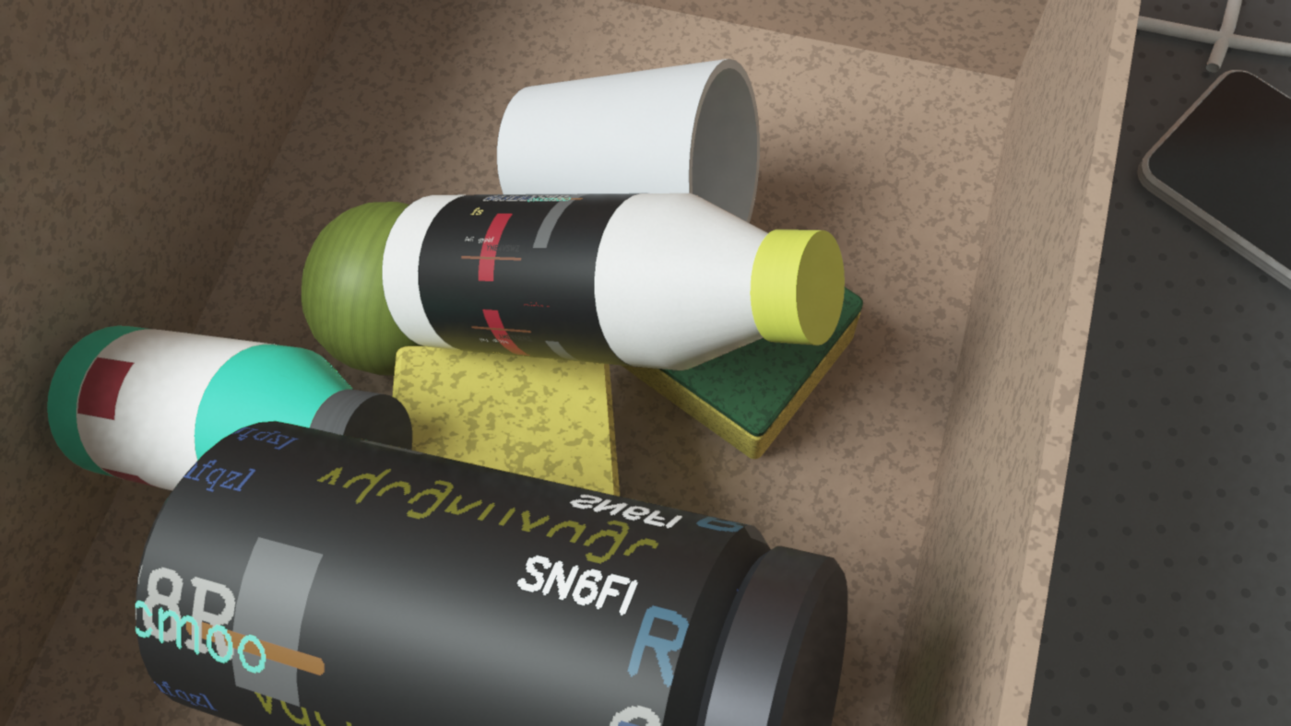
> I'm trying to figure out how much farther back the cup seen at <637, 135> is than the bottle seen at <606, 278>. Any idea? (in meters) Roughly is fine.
0.06 metres
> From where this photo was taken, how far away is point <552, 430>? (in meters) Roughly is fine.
0.35 metres
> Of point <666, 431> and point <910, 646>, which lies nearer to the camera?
Point <910, 646>
